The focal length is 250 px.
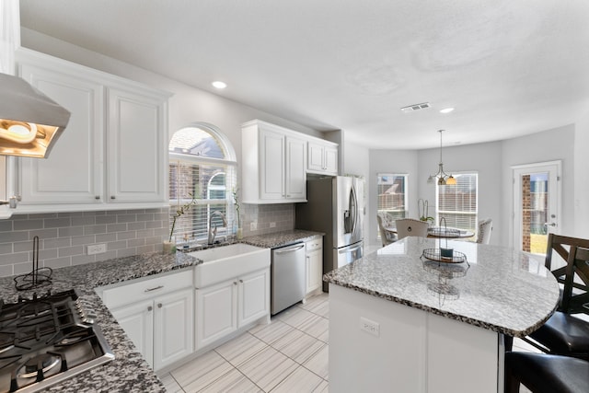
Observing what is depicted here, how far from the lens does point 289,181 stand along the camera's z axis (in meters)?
3.61

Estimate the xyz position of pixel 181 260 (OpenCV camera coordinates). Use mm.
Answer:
(-1010, 569, 2221)

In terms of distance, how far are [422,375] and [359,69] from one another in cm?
239

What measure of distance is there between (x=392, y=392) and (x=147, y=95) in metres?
2.73

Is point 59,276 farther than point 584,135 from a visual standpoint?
No

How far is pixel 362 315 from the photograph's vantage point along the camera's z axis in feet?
4.70

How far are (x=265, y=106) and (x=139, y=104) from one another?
5.41 ft

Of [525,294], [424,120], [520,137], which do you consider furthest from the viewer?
[520,137]

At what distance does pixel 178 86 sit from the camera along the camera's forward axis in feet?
8.80

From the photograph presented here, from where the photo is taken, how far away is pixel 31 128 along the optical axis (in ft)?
4.12

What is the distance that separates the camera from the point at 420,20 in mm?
1702

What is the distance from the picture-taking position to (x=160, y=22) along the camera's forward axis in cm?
176

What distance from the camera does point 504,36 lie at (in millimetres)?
1854

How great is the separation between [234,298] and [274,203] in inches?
63.0

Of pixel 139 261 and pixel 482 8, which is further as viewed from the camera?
pixel 139 261

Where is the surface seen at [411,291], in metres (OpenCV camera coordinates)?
(0.64, 0.52, 1.36)

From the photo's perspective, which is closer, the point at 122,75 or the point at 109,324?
the point at 109,324

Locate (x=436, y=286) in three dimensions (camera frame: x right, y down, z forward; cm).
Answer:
(82, 52, 143)

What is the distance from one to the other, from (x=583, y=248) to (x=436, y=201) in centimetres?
528

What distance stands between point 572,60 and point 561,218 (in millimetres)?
3499

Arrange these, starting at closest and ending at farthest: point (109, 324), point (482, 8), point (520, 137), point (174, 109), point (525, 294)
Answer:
point (109, 324) < point (525, 294) < point (482, 8) < point (174, 109) < point (520, 137)

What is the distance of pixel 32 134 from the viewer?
1289 mm

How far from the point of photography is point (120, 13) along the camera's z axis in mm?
1689
